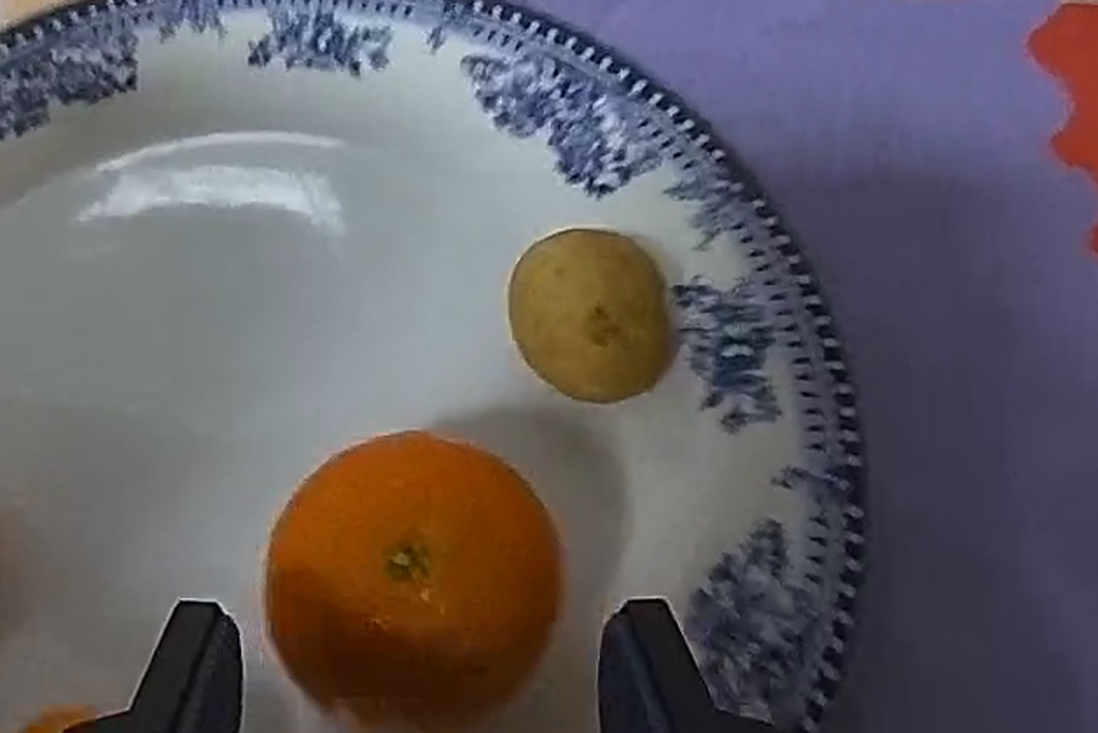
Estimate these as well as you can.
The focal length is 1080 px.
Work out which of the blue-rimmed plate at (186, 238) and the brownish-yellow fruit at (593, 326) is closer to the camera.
The brownish-yellow fruit.
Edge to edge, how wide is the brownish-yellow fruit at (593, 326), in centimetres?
Looks like 2.5 cm.
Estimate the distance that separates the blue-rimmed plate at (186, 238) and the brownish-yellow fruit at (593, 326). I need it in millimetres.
I get 84 mm.
